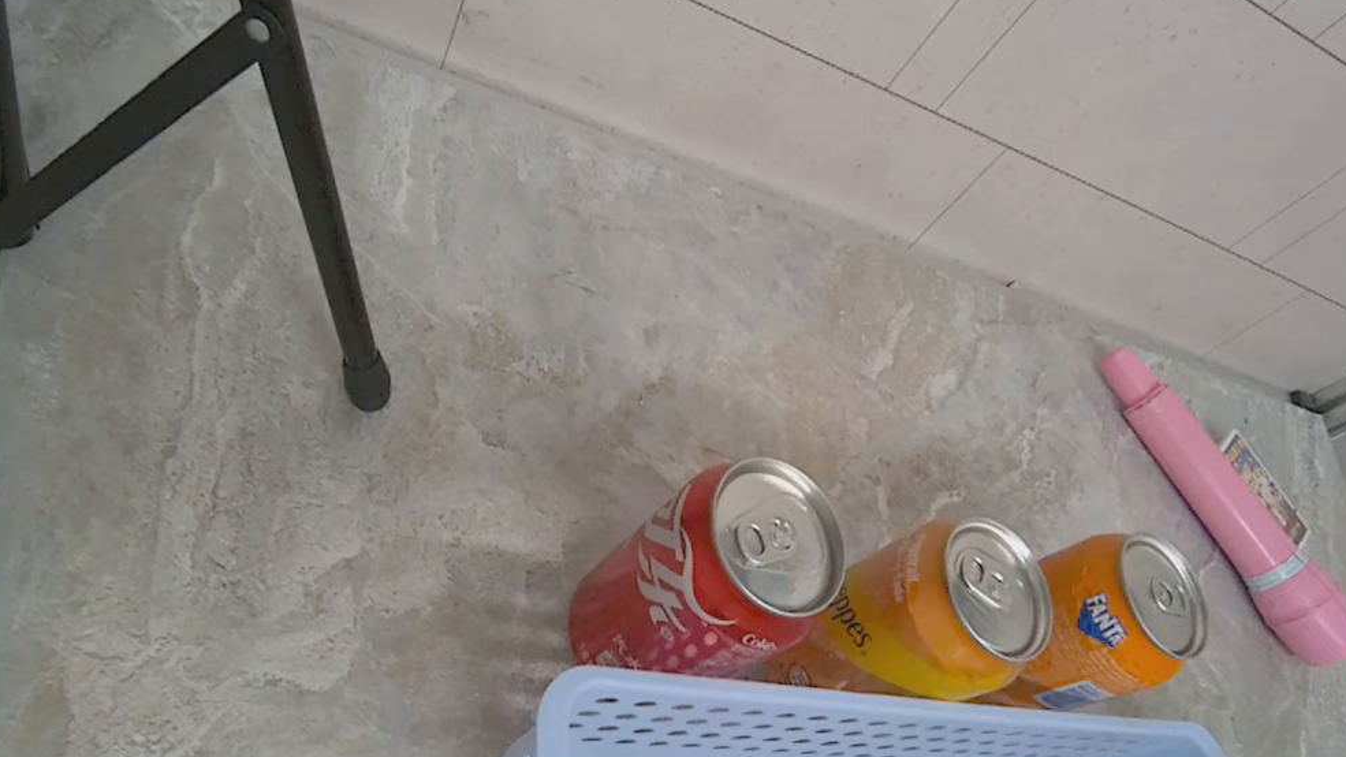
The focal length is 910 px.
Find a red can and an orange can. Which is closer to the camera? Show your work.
Red can: pixel (713, 590), depth ~ 29.5 cm
Orange can: pixel (942, 614), depth ~ 33.0 cm
Comparison: 29.5 < 33.0
Closer to the camera: red can
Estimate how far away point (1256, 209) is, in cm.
60.4
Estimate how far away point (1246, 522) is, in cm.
59.2
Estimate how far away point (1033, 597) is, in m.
0.348
